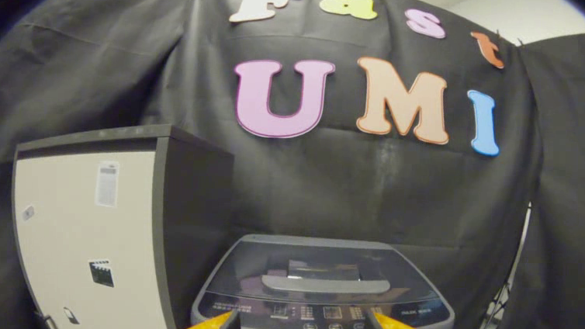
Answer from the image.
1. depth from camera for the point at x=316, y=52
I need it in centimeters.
~76.3 cm.
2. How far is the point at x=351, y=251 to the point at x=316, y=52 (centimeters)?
~69.3 cm.
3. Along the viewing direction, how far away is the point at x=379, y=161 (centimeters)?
~71.9 cm.
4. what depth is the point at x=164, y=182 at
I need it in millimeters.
~244 mm.
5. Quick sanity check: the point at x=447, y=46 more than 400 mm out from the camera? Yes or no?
Yes.
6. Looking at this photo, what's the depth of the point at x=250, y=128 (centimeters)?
~75.0 cm.
